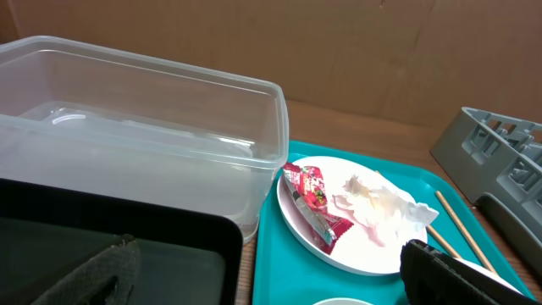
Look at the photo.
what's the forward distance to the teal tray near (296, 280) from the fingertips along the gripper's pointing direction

11.2 centimetres.

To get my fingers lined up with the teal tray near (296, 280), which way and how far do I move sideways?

2.4 centimetres to the right.

